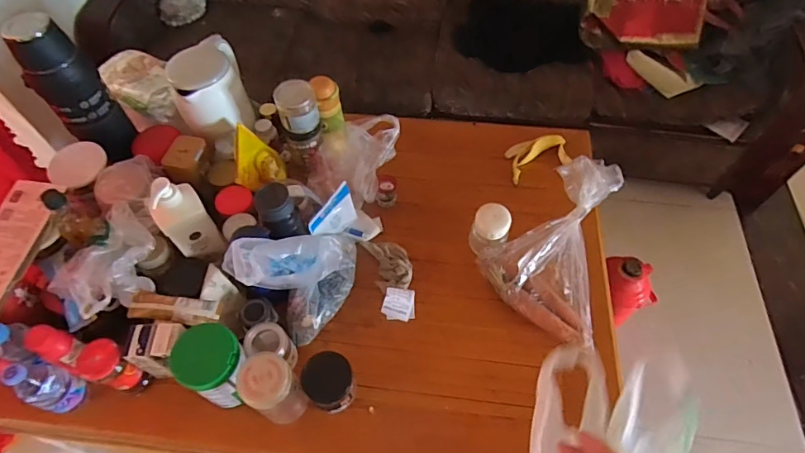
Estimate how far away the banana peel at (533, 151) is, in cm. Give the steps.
Opposite edges: (511, 166), (566, 142)
True size ≈ 14.3 cm
Size in pixels = √((566 - 511)² + (166 - 142)²) = 60 px
Focal length ≈ 470 px
Distance from the camera = focal length · true size / size in pixels = 470 · 14.3 / 60 = 112.0 cm
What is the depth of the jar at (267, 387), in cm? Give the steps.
Opposite edges: (253, 354), (288, 424)
True size ≈ 12.9 cm
Size in pixels = √((288 - 253)² + (424 - 354)²) = 78 px
Distance from the camera = focal length · true size / size in pixels = 470 · 12.9 / 78 = 77.7 cm
